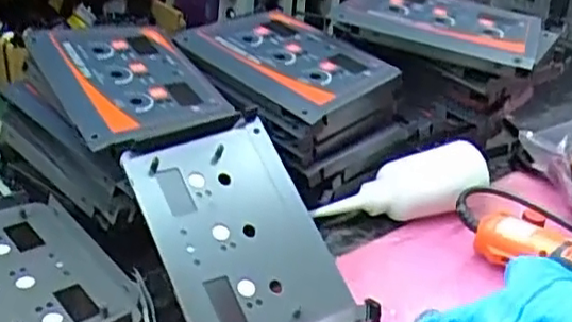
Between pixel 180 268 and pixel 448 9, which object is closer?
pixel 180 268

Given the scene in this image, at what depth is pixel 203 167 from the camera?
0.53 metres

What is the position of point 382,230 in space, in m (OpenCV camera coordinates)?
(0.088, 0.063, 0.627)

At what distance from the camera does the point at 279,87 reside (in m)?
0.57

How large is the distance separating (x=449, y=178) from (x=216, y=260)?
251 millimetres

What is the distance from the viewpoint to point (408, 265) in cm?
58.5

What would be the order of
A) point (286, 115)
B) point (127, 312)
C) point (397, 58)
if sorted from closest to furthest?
point (127, 312) → point (286, 115) → point (397, 58)

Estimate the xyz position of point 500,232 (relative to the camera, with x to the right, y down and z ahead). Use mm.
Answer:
(181, 60, 579)

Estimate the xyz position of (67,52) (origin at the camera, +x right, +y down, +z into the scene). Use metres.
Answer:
(-0.185, -0.092, 0.590)

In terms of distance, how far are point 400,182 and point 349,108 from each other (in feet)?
0.28

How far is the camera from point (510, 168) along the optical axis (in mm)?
739

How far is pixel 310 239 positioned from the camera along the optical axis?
52.3 cm

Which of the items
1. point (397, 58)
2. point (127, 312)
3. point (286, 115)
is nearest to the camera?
point (127, 312)

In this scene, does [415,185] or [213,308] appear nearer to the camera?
[213,308]

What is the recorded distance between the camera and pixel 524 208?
0.61 meters

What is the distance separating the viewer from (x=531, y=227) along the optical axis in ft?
1.93

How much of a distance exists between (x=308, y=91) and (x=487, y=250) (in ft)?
0.65

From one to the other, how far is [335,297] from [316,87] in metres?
0.18

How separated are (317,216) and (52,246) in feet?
0.73

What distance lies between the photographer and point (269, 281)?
49.7cm

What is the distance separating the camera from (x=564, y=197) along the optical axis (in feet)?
2.23

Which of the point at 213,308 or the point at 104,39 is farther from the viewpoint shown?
the point at 104,39

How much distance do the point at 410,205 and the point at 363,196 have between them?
4.8 centimetres
